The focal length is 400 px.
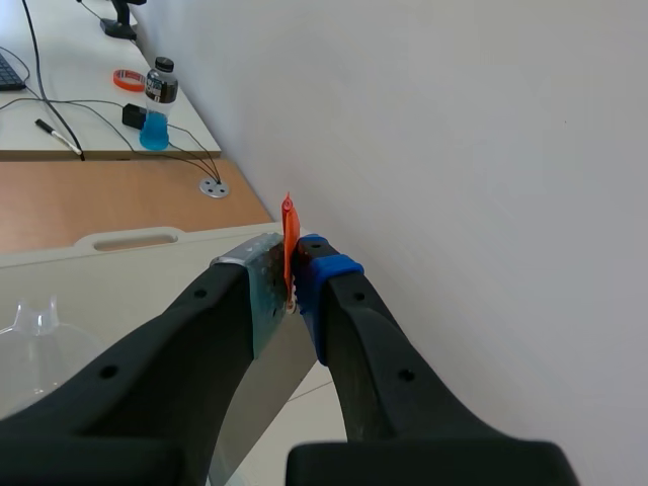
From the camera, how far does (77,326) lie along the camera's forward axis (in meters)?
0.41

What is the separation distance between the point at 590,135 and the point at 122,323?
0.57 m

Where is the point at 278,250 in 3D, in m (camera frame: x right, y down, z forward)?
(-0.016, 0.003, 0.122)

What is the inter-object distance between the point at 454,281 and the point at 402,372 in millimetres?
590

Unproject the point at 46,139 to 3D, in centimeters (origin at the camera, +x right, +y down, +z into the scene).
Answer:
(-62.9, -22.4, 86.6)

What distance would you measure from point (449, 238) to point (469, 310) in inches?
4.54

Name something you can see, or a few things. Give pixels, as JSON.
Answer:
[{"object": "orange handle", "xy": [289, 226]}]

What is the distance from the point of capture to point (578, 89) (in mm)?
457

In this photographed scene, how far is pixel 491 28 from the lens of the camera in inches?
20.46

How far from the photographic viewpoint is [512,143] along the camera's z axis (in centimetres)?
52.4

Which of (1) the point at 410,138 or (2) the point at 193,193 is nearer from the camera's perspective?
(1) the point at 410,138

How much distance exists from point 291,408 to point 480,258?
343 millimetres

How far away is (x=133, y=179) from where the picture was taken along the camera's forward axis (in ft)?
2.97

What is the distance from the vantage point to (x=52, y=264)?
1.443 feet

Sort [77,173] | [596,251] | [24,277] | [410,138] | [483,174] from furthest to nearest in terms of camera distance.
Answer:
[77,173]
[410,138]
[483,174]
[596,251]
[24,277]

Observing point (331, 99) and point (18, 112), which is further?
point (18, 112)

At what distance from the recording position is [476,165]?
0.57 meters

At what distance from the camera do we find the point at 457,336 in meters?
0.63
